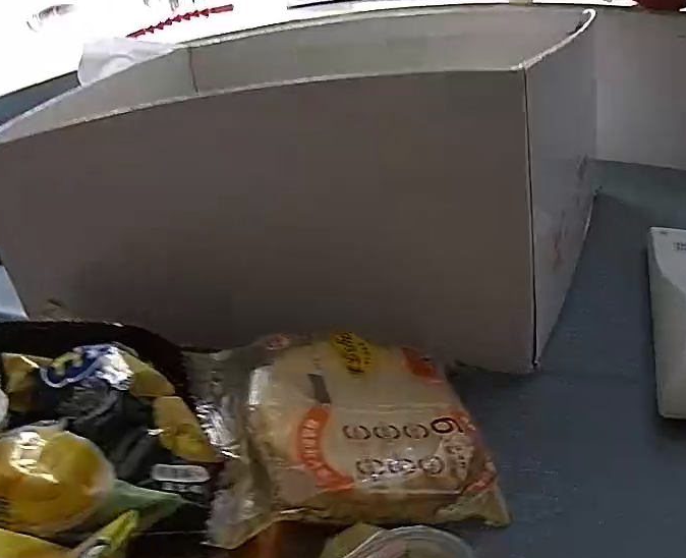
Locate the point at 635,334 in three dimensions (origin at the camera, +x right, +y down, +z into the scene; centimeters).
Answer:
(12.4, 2.0, 24.7)

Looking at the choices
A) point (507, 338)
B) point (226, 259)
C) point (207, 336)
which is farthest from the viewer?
point (207, 336)

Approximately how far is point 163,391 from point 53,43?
2.847ft

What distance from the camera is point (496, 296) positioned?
22.0cm

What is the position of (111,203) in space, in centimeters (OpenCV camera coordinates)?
(-9.9, -3.6, 25.8)

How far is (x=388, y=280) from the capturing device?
0.760ft

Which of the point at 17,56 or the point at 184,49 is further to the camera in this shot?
the point at 17,56

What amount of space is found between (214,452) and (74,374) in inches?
2.09

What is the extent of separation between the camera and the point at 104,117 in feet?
0.775

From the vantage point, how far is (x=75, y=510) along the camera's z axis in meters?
0.154

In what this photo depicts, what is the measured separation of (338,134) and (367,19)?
208 mm

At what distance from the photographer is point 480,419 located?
0.219 m

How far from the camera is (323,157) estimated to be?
214 mm

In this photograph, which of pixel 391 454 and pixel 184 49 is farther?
pixel 184 49

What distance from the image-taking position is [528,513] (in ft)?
0.584

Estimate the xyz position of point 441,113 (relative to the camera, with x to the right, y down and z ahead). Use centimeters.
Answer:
(3.0, -5.3, 19.2)

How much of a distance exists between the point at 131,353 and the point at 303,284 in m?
0.075

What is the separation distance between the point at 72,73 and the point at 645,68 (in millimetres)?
541

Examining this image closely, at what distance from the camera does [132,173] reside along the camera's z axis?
24.4 centimetres

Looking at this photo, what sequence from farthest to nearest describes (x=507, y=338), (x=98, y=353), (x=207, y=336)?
(x=207, y=336) → (x=507, y=338) → (x=98, y=353)

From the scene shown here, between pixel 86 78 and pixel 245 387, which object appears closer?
pixel 245 387

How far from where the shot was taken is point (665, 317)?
229 mm

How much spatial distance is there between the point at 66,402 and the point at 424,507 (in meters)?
0.115
